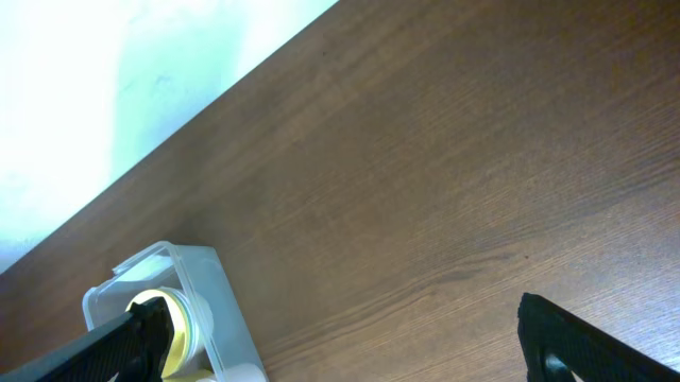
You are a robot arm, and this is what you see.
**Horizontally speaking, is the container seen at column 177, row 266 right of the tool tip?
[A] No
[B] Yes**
A

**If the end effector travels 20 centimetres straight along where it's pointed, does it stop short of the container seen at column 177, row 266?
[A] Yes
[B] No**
A

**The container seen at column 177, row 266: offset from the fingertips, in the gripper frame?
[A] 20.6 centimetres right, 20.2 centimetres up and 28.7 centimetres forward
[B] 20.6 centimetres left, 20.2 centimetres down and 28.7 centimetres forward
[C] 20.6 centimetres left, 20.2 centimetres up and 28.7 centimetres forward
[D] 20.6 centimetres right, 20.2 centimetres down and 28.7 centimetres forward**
B

